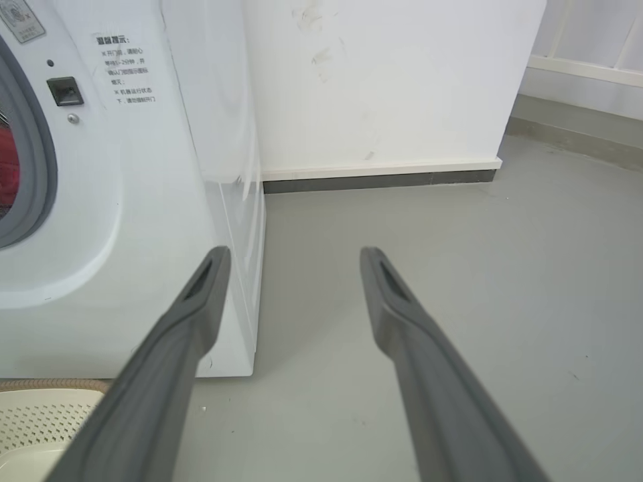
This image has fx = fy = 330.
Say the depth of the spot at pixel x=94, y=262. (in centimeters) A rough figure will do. Roughly 36 cm.
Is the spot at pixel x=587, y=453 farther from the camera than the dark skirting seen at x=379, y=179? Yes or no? no
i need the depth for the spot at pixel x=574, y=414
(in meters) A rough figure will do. Around 0.52 m.
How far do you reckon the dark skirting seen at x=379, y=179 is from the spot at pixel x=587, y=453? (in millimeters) The distance is about 737 mm.
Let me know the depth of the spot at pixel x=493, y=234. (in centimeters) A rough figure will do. Roughly 85 cm from the viewpoint.
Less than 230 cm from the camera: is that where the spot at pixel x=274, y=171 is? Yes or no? yes
